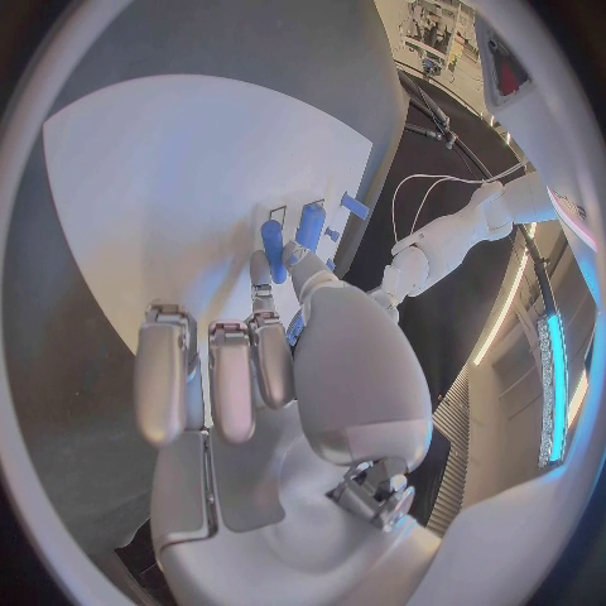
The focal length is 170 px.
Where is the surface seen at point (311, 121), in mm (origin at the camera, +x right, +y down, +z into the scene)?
(12, -122, 113)

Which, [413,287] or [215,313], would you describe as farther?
[413,287]

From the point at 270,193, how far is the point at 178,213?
0.073 meters

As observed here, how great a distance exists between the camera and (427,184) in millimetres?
480

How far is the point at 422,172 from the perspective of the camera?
47.4 cm

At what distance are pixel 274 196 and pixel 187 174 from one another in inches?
2.93

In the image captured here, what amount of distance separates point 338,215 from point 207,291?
23.7cm

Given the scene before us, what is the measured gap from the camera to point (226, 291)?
134mm

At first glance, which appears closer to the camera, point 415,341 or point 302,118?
point 302,118

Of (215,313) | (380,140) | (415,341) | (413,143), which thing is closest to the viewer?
(215,313)

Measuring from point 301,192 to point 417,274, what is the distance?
306mm

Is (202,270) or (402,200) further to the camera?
(402,200)

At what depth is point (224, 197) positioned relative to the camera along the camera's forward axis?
90mm

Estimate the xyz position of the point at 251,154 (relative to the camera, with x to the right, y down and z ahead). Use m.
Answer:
(-0.028, -0.074, 0.090)

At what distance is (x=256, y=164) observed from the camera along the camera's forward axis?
97 mm

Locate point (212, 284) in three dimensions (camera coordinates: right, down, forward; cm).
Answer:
(-6.3, -1.0, 11.7)

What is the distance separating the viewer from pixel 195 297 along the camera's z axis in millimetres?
107

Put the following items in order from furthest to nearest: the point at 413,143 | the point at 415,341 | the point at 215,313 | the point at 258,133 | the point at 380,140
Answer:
the point at 415,341
the point at 413,143
the point at 380,140
the point at 215,313
the point at 258,133

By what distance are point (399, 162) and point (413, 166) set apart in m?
0.057

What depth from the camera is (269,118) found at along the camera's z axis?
0.083 m

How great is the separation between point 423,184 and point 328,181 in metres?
0.598

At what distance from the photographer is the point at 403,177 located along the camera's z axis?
1.730ft

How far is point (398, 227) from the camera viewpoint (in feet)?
2.014
